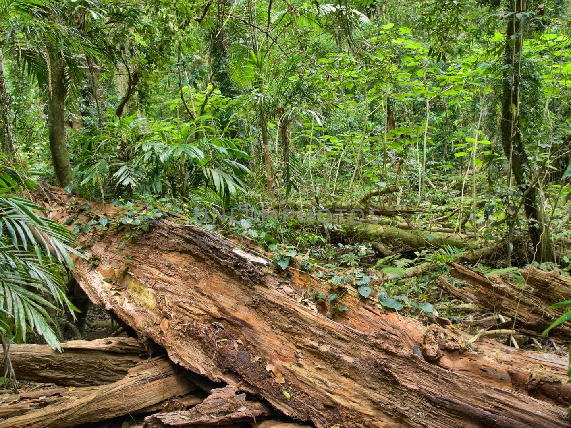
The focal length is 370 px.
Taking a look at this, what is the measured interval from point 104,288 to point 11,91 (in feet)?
14.7

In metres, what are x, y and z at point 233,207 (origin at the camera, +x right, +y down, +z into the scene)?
(-0.64, -0.07, 4.53)

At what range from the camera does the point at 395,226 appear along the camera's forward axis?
18.4 feet

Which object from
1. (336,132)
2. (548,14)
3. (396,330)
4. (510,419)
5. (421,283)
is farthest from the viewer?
(336,132)

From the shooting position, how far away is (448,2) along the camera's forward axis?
363cm

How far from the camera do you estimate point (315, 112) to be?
12.3ft

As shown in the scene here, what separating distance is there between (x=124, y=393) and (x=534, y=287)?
3.42 metres

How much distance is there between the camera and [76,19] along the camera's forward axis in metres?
4.46

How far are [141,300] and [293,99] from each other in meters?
2.63

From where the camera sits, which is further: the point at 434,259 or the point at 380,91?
the point at 380,91

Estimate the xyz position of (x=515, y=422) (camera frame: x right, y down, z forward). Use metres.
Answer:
(1.34, 1.21, 2.15)

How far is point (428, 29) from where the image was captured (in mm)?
3820

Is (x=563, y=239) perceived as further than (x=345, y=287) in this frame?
Yes

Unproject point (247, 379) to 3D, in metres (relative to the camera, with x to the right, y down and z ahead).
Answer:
(-0.28, 1.23, 2.76)

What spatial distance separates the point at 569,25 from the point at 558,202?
9.86 ft

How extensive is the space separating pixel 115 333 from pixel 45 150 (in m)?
3.91

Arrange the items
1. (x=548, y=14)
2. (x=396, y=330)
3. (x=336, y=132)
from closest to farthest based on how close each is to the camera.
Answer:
(x=396, y=330)
(x=548, y=14)
(x=336, y=132)

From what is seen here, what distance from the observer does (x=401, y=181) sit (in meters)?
5.68

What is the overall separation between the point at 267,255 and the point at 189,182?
165cm

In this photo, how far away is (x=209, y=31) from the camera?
6049 mm

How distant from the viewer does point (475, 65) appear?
442cm

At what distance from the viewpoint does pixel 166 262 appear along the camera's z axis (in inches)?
135

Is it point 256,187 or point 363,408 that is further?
point 256,187
